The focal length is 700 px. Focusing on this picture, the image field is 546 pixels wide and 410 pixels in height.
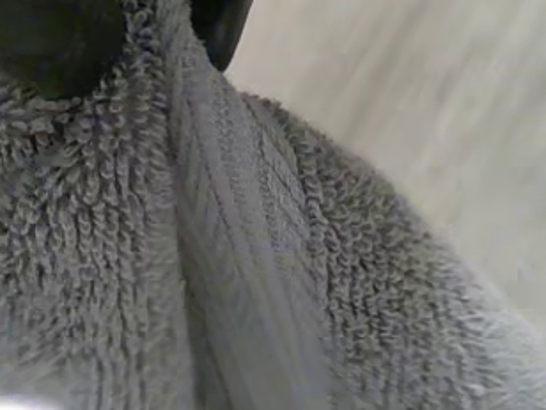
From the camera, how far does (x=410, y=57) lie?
0.65m

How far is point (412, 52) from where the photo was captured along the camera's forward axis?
2.130 ft

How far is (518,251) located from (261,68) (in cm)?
28.6

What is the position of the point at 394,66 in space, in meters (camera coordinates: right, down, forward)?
(0.110, -0.128, 0.653)

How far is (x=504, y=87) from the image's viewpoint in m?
0.62

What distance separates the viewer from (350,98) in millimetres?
664

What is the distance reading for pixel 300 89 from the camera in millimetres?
682

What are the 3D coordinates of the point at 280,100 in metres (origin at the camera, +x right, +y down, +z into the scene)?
(0.007, -0.103, 0.688)

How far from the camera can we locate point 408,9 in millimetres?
654

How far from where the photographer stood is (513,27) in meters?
0.62

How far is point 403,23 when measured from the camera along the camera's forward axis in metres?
0.65

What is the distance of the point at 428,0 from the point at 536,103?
0.13 metres

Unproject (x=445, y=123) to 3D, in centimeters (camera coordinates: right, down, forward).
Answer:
(14.9, -7.3, 63.2)

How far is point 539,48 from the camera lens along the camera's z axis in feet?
2.01
